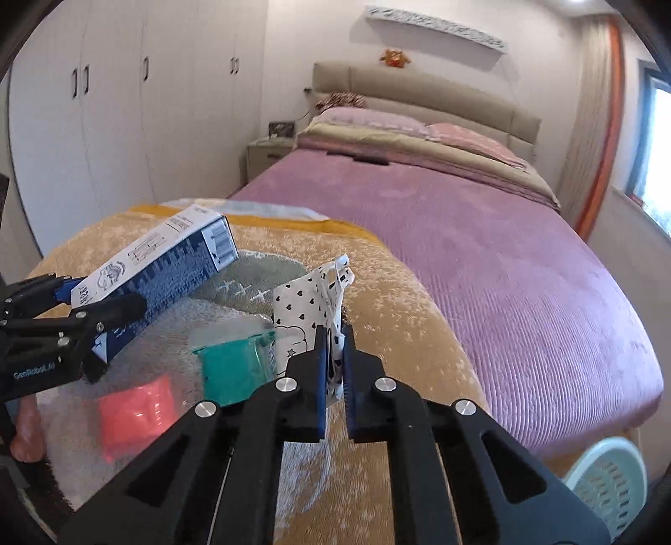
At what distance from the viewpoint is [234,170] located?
187.0 centimetres

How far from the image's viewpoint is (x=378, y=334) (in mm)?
173

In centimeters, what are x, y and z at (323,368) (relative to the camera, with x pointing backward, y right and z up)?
(-9.1, -0.4, -3.5)

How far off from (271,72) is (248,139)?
0.675 metres

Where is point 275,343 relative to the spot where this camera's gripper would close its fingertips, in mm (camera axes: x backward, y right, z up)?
(-13, -36, -5)

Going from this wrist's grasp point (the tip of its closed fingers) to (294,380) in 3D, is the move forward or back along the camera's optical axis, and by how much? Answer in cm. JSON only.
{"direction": "back", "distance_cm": 4.5}

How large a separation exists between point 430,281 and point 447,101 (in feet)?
5.777

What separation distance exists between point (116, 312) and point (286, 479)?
0.432 feet

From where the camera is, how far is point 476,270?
0.589m

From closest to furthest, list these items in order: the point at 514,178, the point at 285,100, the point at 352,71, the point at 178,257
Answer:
the point at 178,257 → the point at 514,178 → the point at 352,71 → the point at 285,100

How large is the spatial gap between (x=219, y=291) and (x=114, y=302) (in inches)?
3.74

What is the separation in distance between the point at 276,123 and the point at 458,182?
1.687 meters

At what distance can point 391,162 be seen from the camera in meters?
1.278

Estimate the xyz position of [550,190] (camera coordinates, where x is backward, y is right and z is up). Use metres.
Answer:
(-1.222, 1.445, 0.549)

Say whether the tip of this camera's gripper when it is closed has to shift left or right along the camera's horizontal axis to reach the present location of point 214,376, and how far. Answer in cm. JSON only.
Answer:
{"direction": "left", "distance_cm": 6.8}

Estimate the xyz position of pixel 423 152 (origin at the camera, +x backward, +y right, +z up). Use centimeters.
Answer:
(-126.4, 48.6, 66.0)

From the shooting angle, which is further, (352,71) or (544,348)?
(352,71)

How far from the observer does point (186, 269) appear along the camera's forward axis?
0.146 metres

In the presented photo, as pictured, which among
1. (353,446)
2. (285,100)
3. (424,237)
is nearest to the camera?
(353,446)

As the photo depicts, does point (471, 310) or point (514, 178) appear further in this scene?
point (514, 178)

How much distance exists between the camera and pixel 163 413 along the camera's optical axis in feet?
0.340

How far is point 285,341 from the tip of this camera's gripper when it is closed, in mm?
30

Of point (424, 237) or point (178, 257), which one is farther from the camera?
point (424, 237)

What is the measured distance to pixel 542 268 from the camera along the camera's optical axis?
0.631 metres

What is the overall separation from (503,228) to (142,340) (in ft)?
3.430

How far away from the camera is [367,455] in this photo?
113 millimetres

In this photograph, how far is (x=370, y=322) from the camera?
181 millimetres
